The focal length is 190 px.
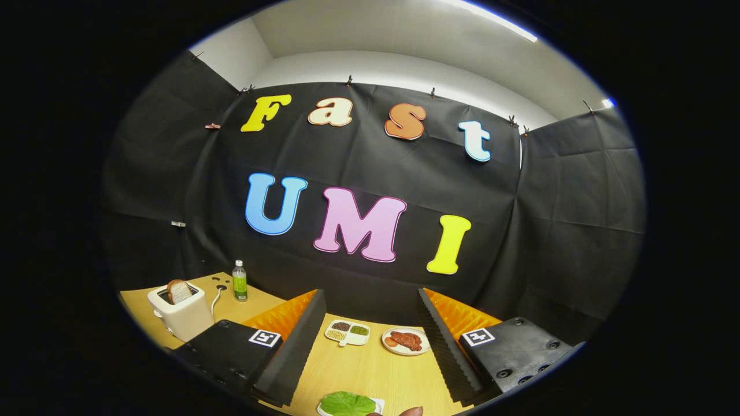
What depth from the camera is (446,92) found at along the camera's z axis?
2.873ft

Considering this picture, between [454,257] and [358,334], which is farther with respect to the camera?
[454,257]

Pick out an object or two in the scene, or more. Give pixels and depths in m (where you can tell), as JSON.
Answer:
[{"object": "light wooden table", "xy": [370, 375]}, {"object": "small white tray", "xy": [378, 403]}, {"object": "big green leaf", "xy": [347, 404]}, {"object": "white toaster", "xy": [182, 315]}, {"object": "green bottle", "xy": [239, 281], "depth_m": 0.575}]

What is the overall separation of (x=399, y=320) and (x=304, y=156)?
98.6 centimetres

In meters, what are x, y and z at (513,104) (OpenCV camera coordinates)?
(1.042, -0.956, 0.880)

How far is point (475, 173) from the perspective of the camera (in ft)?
2.67

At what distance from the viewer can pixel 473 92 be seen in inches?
34.84

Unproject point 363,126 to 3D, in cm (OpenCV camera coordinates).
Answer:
(-5.5, -48.7, 81.8)

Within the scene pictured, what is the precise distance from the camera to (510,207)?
2.658ft

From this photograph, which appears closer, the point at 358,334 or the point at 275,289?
the point at 358,334

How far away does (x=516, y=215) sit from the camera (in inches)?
31.49

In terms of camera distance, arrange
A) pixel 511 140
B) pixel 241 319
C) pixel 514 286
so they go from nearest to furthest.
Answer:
pixel 241 319, pixel 514 286, pixel 511 140

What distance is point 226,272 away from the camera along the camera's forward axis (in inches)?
30.09

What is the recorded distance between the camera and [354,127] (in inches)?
32.18

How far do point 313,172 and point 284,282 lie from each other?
0.60 m

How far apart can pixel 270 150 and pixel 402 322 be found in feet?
3.84

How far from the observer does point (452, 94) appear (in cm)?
87.5

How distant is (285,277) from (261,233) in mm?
264
